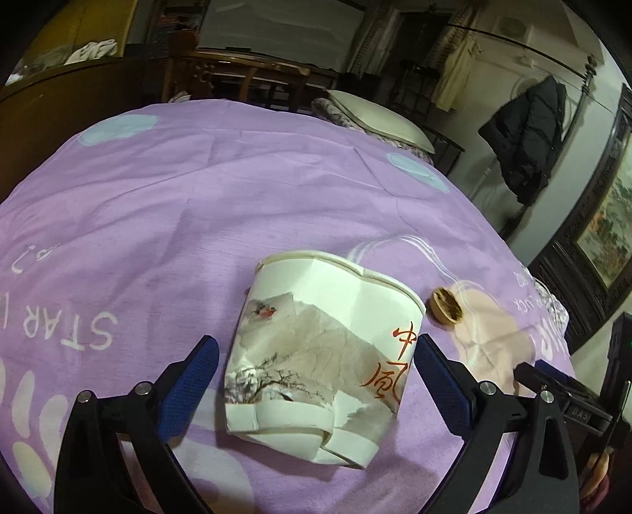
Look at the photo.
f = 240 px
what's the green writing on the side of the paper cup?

the writing on the cup is actually red, not green.

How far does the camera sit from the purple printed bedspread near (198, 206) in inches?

6.8 inches.

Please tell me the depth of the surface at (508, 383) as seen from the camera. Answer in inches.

5.8 inches.

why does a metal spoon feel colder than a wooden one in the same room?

metal conducts heat away from your hand faster than wood does.

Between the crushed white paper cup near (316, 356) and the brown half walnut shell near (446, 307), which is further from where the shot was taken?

The brown half walnut shell.

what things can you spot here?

there's a paper cup, a piece of brown shell, a purple printed cloth, gripper jaws, a cushion, a hanging jacket, wooden furniture and a framed picture.

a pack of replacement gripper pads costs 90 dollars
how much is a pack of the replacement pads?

90 dollars

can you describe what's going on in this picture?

a crumpled white paper cup sits between two dark gripper jaws on a purple printed cloth, with a small brown shell right next to it. behind it is a room with wooden furniture, a cushion and a dark jacket hanging up.

